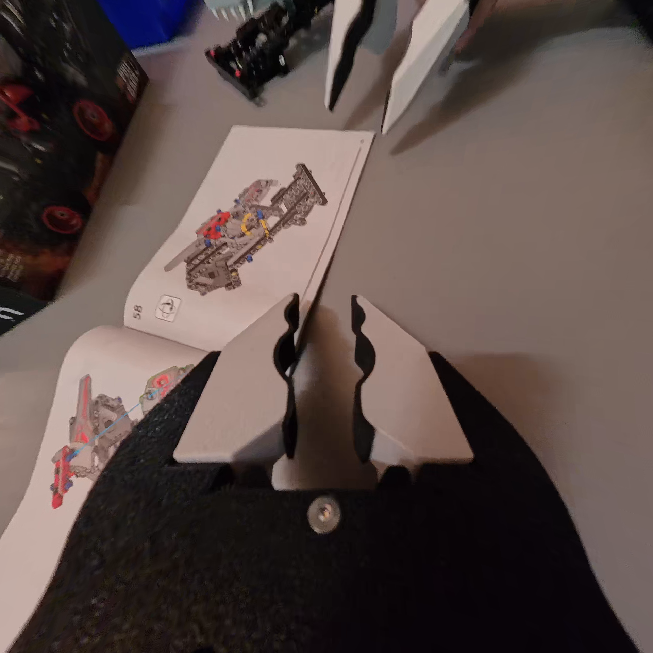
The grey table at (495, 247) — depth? 16.2 cm.
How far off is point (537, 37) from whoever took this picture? 21.0 cm.
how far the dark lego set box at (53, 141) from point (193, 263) 15.0 cm.
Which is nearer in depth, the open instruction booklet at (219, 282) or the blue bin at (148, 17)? The open instruction booklet.
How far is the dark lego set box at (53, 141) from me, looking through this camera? 21.0 cm.
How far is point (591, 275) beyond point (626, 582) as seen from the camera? 4.0 cm.
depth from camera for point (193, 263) 19.6 cm.
